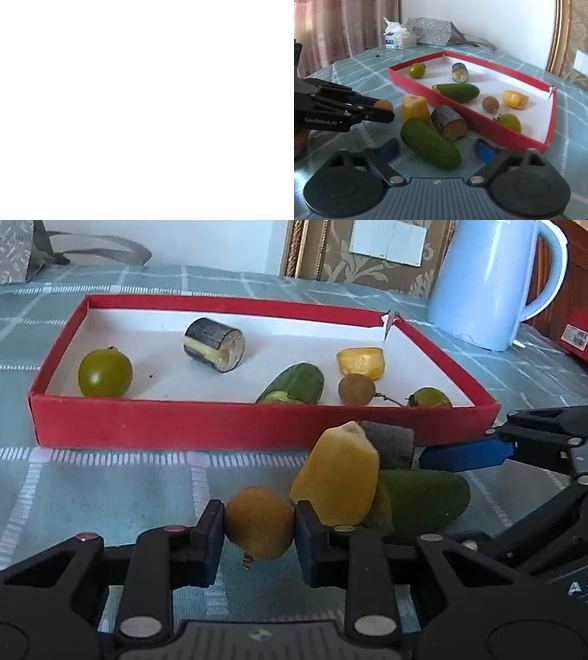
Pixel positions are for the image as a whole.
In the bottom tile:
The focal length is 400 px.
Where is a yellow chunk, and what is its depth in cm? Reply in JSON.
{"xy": [338, 475], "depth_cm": 17.3}
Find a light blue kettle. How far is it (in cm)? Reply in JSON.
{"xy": [495, 273], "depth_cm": 49.2}
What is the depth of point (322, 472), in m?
0.177
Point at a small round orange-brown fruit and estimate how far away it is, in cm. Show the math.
Location: (259, 522)
Endpoints: (249, 487), (272, 558)
Apparent span = sqrt((272 - 249)^2 + (558 - 487)^2) = 75 px
Physical span ≈ 2.7 cm
Distance = focal length * physical span / apparent span = 400 * 2.7 / 75 = 14.4 cm
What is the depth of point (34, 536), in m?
0.150
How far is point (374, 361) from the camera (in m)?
0.318
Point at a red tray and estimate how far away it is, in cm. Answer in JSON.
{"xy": [178, 427], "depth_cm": 20.8}
